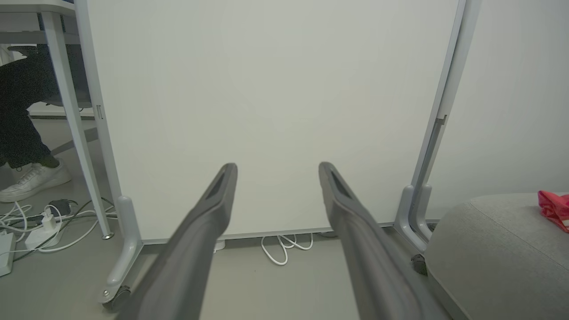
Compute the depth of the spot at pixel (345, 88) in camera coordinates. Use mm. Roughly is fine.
635 millimeters
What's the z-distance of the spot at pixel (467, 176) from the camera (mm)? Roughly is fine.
839 millimeters
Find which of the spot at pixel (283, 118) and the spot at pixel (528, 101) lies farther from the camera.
the spot at pixel (528, 101)
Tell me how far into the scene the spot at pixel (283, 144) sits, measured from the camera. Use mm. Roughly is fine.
664 millimeters
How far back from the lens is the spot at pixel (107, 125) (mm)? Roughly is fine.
566 millimeters
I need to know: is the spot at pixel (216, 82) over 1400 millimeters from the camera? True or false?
false
